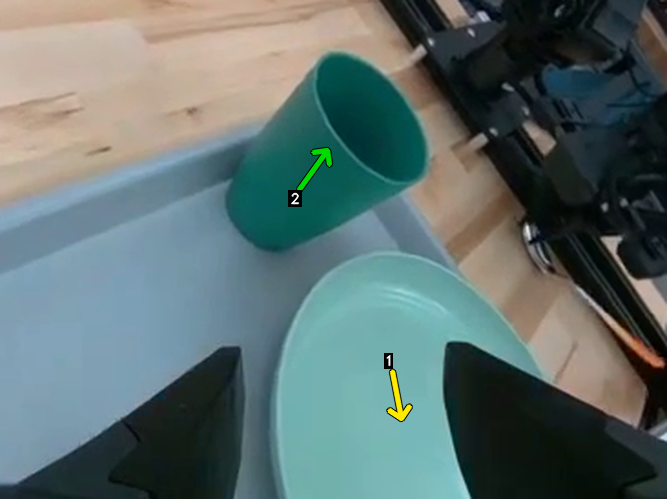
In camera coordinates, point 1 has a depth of 361 mm.
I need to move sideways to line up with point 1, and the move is 59 mm right.
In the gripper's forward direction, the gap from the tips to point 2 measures 196 mm.
